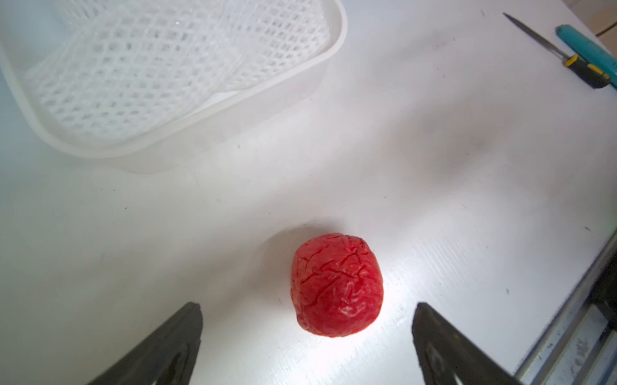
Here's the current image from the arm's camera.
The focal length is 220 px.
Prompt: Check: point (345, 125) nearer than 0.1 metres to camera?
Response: no

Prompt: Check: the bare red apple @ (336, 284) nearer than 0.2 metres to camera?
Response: yes

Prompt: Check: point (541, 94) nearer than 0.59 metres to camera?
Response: yes

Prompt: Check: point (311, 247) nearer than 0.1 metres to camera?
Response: no

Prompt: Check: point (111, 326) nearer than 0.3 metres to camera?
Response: yes

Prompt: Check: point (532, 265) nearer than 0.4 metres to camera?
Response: yes

